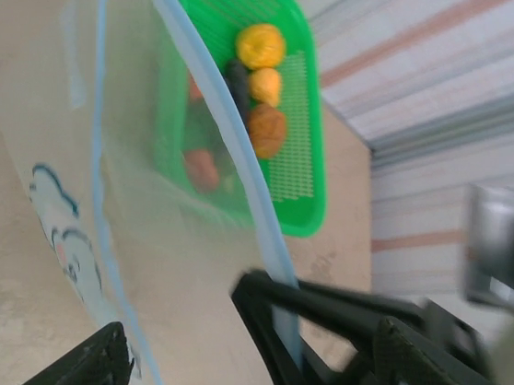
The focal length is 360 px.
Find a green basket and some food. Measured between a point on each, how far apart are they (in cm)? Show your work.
Green basket: at (295, 173), depth ≈ 54.1 cm
Food: at (260, 42), depth ≈ 53.1 cm
Offset across the image ≈ 20.1 cm
Depth offset = 54.1 - 53.1 = 1.0 cm
Straight-line distance = √(offset across the image² + depth offset²) = √(20.1² + 1.0²) = 20.1 cm
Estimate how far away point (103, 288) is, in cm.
36.3
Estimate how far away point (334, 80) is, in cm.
75.7
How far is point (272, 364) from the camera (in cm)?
15.4
